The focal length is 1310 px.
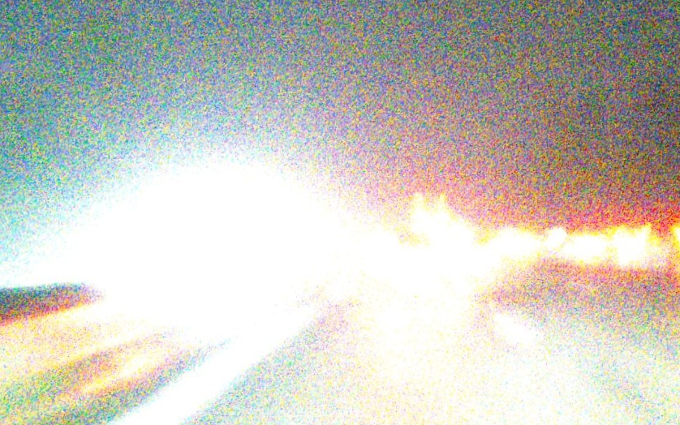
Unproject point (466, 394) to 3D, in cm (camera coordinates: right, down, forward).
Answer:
(123, 169, 1271)

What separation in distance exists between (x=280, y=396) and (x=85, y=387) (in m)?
1.94

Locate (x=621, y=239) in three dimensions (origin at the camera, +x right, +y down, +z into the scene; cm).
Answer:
(1716, 158, 7878)

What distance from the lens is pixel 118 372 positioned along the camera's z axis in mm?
14440

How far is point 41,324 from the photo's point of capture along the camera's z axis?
41.0 ft

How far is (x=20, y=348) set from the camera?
11.6m

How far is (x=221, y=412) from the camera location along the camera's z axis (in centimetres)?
1150

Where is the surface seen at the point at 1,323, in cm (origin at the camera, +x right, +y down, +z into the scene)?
(-286, 90, 1130)

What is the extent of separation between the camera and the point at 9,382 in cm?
1121

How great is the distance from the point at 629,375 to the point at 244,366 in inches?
182

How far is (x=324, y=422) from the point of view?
35.3 feet

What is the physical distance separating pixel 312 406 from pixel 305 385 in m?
1.52

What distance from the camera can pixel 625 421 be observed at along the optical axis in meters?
10.6

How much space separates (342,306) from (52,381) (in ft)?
55.9

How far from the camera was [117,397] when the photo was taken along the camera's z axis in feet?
42.8

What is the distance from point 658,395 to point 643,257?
6764cm

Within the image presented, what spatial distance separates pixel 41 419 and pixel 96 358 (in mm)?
3043

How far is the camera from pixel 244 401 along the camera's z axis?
12112 mm
